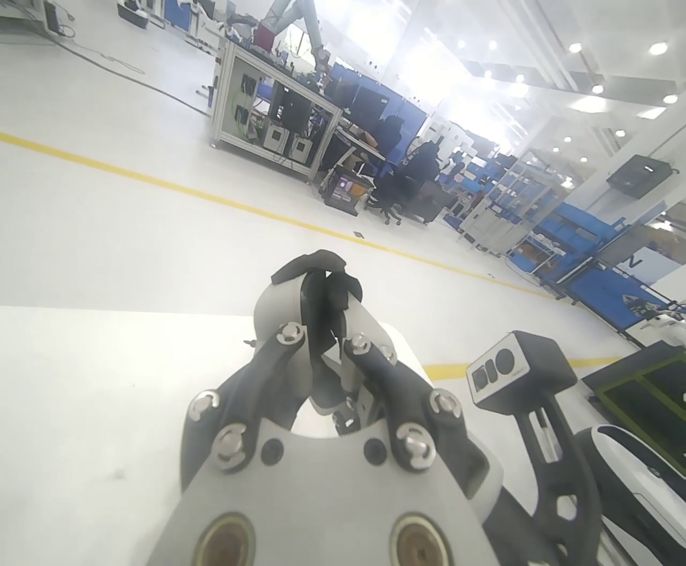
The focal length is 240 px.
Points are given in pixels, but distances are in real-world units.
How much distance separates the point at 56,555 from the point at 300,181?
334.3 centimetres

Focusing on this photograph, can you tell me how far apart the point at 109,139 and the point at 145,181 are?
1.968 feet

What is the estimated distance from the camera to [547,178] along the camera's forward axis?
15.579ft

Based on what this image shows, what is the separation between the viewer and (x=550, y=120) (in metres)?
6.599

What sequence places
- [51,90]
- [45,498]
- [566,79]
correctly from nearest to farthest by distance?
[45,498] → [51,90] → [566,79]

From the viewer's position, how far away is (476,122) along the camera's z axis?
7.407m

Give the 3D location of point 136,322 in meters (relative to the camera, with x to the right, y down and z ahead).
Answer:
(-0.251, 0.054, 0.311)

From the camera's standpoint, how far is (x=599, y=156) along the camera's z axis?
6.061m

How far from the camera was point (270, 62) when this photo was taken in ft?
7.791

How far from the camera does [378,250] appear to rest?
266.8cm

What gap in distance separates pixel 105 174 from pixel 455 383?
2658 mm

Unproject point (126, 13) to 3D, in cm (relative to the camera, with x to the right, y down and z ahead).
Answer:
(-448.6, -591.7, 527.8)

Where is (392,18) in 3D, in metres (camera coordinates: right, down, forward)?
(1.731, -7.323, 6.667)

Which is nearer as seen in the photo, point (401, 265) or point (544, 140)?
point (401, 265)

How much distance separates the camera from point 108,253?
113.3 cm

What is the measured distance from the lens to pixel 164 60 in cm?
453.2

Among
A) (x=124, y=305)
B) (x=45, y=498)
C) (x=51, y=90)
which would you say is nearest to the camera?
(x=45, y=498)

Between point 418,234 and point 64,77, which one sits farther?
point 418,234

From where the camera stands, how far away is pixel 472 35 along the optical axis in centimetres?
680.4

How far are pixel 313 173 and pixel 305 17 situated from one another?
56.90 inches

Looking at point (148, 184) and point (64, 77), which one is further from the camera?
point (64, 77)

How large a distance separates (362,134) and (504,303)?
2.997 meters

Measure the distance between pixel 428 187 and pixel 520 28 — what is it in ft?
20.529
